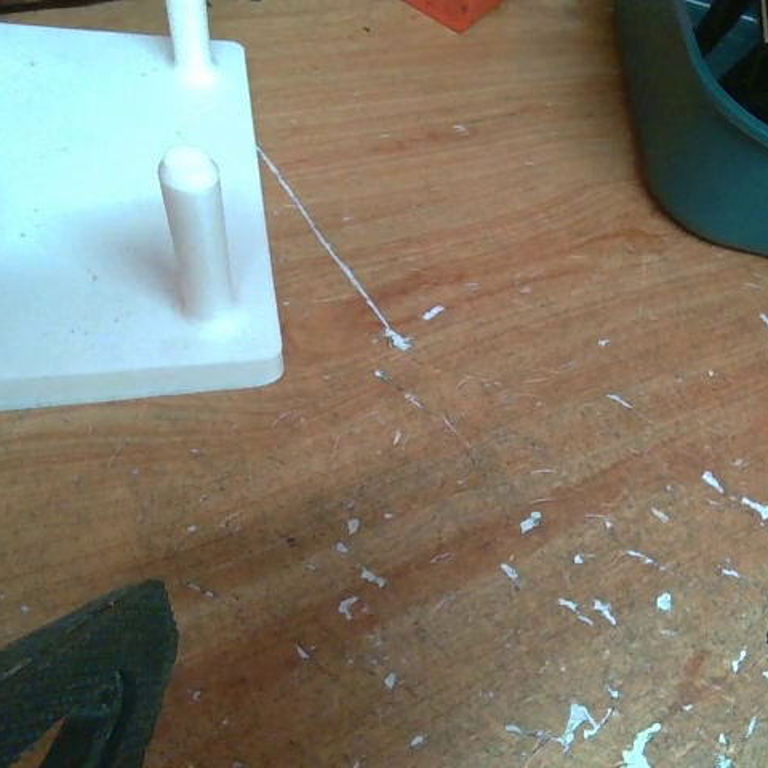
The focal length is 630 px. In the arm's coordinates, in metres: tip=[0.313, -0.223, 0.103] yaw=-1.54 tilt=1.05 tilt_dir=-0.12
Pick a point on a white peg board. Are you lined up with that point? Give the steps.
White peg board: at (88, 239)
Spot straight below the gripper: (394, 692)
Error right in the picture ≈ -0.108 m
Error up in the picture ≈ 0.123 m
Picture right, in the arm's axes = (cos(yaw), sin(yaw)) = (cos(-1.54), sin(-1.54)) = (0.031, -1.000)
Picture up, in the arm's axes = (-sin(yaw), cos(yaw)) = (1.000, 0.031)
Move = error right × picture right + error up × picture up = -0.108 × (0.031, -1.000) + 0.123 × (1.000, 0.031) = (0.120, 0.112) m
Goal = tip + move = (0.313, -0.223) + (0.120, 0.112) = (0.433, -0.111) m
Distance to move = √(0.120² + 0.112²) = 0.164 m
Lined up (within 0.02 m)? 0.164 ≥ 0.02, so no
